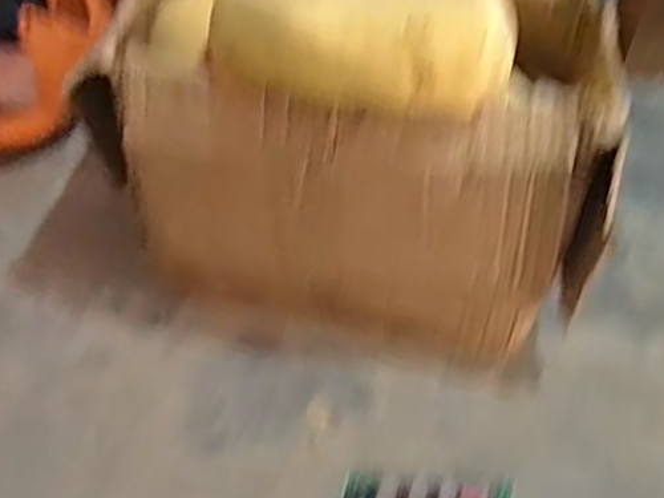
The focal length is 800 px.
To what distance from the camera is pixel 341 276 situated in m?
1.170

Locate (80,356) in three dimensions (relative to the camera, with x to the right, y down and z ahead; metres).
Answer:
(-0.368, 0.160, 1.190)

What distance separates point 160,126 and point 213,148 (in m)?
0.075

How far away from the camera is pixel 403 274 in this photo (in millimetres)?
1129

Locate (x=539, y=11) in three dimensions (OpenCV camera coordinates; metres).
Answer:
(0.279, -0.315, 1.077)

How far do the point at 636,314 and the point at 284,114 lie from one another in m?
0.709

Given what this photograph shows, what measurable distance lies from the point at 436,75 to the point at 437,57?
0.75 inches

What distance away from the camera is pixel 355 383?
1.146 m

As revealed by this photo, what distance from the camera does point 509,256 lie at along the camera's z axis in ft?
3.412

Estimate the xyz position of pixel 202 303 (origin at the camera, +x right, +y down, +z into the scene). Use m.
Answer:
(-0.201, 0.087, 1.269)

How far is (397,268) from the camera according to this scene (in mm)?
1122

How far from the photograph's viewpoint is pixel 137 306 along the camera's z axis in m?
1.266

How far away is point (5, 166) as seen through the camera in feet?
4.849

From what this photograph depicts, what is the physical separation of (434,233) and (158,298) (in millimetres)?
479

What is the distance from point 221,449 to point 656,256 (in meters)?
0.777

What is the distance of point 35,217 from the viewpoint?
4.645 feet

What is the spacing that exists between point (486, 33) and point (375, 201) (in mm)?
249

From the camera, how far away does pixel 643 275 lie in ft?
4.349
